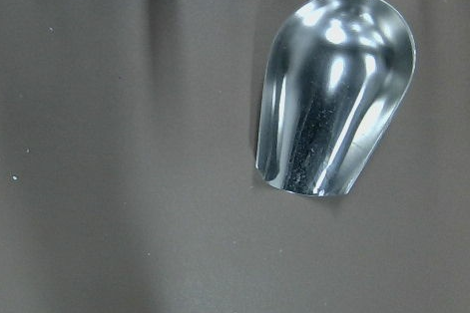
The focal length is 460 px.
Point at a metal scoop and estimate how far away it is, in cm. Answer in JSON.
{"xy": [335, 98], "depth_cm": 31.4}
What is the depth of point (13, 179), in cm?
35.4
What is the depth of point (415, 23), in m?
0.341
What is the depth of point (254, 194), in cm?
34.9
